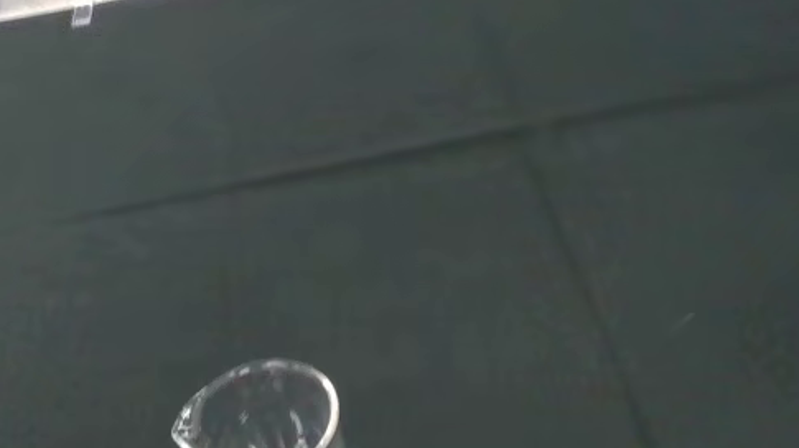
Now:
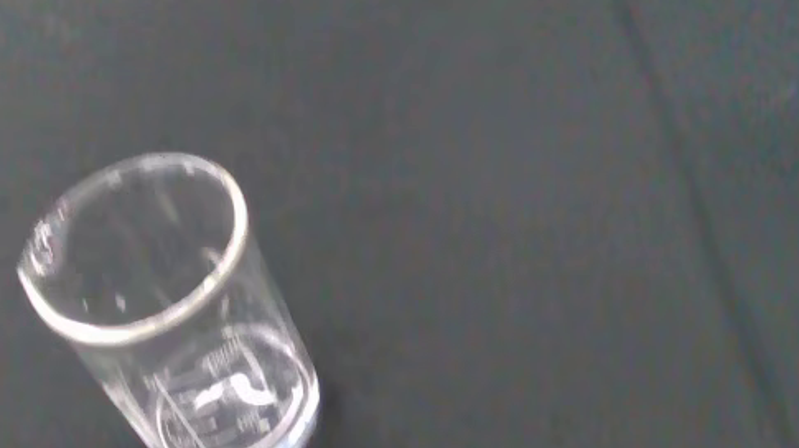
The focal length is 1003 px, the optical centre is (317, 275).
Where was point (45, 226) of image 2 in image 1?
[189, 406]
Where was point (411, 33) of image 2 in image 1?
[412, 253]
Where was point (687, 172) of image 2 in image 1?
[621, 365]
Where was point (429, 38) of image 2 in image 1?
[426, 257]
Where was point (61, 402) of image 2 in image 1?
out of view
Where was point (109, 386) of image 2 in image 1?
out of view
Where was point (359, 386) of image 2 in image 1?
out of view
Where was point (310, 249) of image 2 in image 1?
[348, 416]
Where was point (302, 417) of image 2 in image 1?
out of view
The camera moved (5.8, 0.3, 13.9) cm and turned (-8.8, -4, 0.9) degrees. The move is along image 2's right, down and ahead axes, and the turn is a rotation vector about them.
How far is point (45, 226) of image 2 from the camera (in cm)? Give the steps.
In image 1: (189, 406)
Lens distortion: small
Corrected for the turn = (189, 406) rotated by (8.8, 4, -0.9) degrees = (261, 252)
Disparity in x = 261 - 45 = 216 px
Pixels from centre = 261 - 317 = -56 px
Depth = (focal length * move right - pixels from centre * move ahead) / disparity = (1003 * 5.8 - (-56) * 13.9) / 216 = (5817.4 - (-778.4)) / 216 = 6595.8 / 216 = 30.5 cm
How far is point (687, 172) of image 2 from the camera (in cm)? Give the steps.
In image 1: (621, 365)
Lens distortion: small
Corrected for the turn = (621, 365) rotated by (8.8, 4, -0.9) degrees = (699, 205)
Disparity in y = 205 - 172 = 33 px
Pixels from centre = 205 - 275 = -70 px
Depth = (focal length * move down - pixels from centre * move ahead) / disparity = (1003 * 0.3 - (-70) * 13.9) / 33 = (300.9 - (-973)) / 33 = 1273.9 / 33 = 38.6 cm
